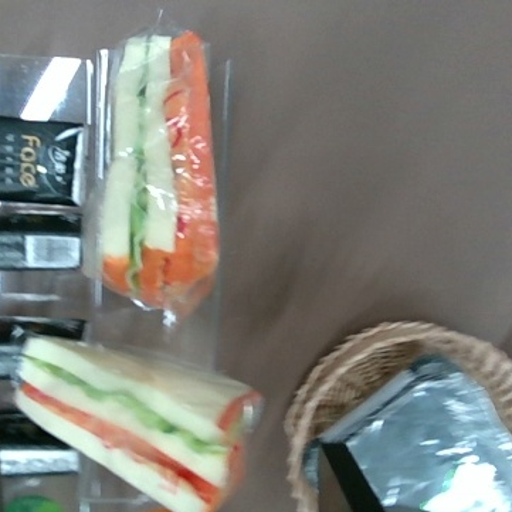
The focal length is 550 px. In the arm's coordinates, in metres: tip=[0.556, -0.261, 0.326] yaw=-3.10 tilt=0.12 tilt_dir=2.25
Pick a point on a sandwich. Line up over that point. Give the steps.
Sandwich: pixel (166, 424)
Spot straight below the gripper: (163, 239)
Offset right in the picture ≈ 0.000 m
Offset up in the picture ≈ -0.052 m
Picture right, in the arm's axes = (cos(yaw), sin(yaw)) = (cos(-3.10), sin(-3.10)) = (-0.999, -0.042)
Picture up, in the arm's axes = (-sin(yaw), cos(yaw)) = (0.042, -0.999)
Move = offset right * picture right + offset up * picture up = 0.000 * (-0.999, -0.042) + (-0.052) * (0.042, -0.999) = (-0.002, 0.052) m
New position = tip + move = (0.556, -0.261) + (-0.002, 0.052) = (0.554, -0.209) m
Length of the move = sqrt((-0.002)^2 + 0.052^2) = 0.052 m
Lined up already (within 0.02 m)? 0.052 >= 0.02, so no
